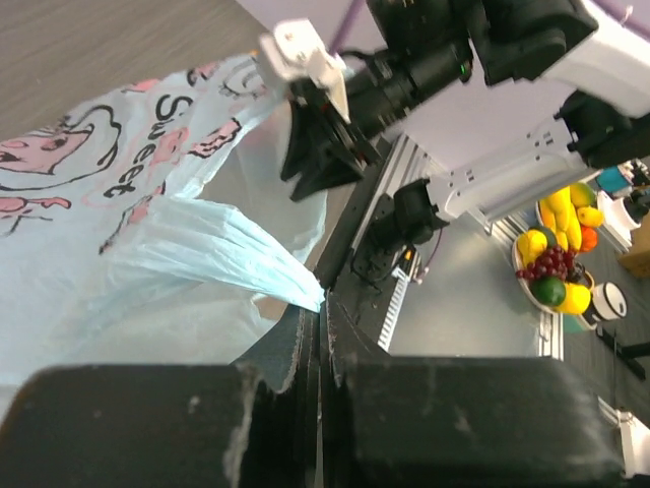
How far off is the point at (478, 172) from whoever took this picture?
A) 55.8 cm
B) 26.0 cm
A
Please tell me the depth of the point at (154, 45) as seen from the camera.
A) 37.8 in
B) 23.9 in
B
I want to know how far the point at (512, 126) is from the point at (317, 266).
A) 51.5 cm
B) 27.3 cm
A
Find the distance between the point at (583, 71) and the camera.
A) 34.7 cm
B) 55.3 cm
A
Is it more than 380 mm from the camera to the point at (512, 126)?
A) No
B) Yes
B
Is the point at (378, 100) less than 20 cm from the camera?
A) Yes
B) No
B
